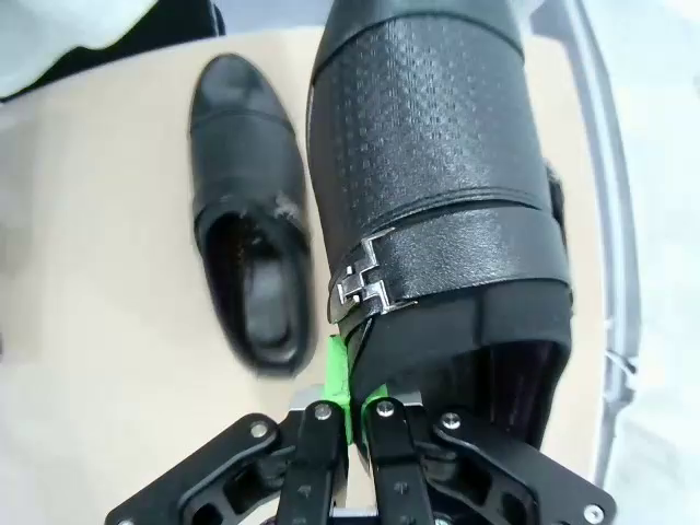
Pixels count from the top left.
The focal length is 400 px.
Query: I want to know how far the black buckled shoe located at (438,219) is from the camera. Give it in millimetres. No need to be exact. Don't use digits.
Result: One hundred four millimetres.
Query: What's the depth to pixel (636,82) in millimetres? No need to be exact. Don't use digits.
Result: Six hundred fifty-one millimetres.
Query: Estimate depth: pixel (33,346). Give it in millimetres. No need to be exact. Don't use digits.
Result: Three hundred eleven millimetres.
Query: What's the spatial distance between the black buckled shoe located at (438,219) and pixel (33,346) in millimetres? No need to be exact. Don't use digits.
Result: Four hundred seventeen millimetres.
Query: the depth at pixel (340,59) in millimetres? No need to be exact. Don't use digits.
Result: One hundred twenty-one millimetres.
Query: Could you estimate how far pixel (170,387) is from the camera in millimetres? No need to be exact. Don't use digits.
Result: Three hundred thirty millimetres.
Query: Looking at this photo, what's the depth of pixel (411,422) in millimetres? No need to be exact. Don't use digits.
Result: One hundred one millimetres.
